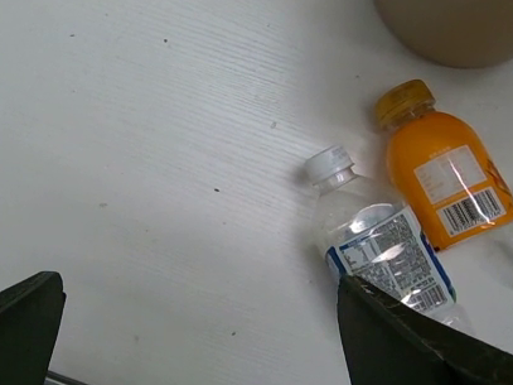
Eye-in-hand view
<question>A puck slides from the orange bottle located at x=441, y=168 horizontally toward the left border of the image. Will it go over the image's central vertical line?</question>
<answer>yes</answer>
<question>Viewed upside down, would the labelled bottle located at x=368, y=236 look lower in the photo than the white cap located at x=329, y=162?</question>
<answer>no</answer>
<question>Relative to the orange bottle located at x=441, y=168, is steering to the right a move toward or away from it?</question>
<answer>toward</answer>
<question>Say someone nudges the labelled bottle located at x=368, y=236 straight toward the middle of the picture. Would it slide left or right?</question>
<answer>left</answer>
